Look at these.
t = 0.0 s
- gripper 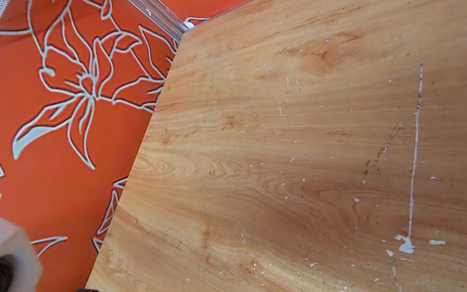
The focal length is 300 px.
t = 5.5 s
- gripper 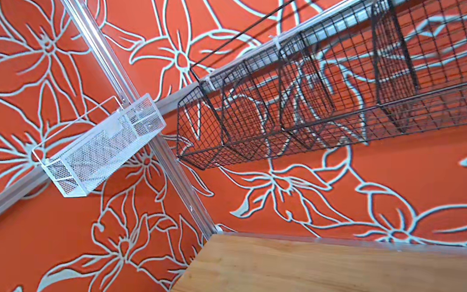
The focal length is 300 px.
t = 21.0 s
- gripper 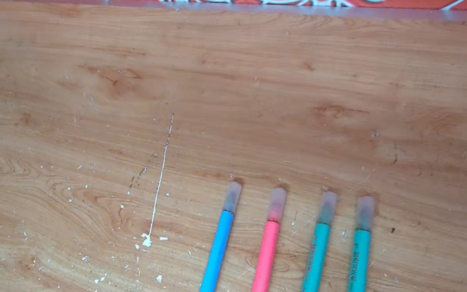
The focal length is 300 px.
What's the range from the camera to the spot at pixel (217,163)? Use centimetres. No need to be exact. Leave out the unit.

39

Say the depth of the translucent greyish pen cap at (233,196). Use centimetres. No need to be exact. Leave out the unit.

36

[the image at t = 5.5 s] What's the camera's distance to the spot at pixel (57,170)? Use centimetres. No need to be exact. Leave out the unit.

57

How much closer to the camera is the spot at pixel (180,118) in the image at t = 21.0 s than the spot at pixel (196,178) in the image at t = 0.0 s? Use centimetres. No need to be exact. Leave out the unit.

9

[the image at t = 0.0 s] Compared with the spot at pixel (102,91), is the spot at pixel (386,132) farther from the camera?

No

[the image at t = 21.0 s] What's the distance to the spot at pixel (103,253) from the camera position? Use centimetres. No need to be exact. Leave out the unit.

34

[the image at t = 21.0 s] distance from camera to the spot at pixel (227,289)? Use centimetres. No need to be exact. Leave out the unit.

32

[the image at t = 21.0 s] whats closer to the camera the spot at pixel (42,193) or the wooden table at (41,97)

spot at pixel (42,193)

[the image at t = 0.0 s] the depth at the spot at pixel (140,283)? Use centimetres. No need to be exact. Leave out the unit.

49

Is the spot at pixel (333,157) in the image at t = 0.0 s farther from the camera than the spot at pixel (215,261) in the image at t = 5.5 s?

No

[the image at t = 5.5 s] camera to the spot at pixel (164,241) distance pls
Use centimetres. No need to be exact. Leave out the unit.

83

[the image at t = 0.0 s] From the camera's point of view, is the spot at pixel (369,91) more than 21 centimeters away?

Yes

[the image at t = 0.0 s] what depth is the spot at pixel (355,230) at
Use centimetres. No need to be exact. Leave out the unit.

31

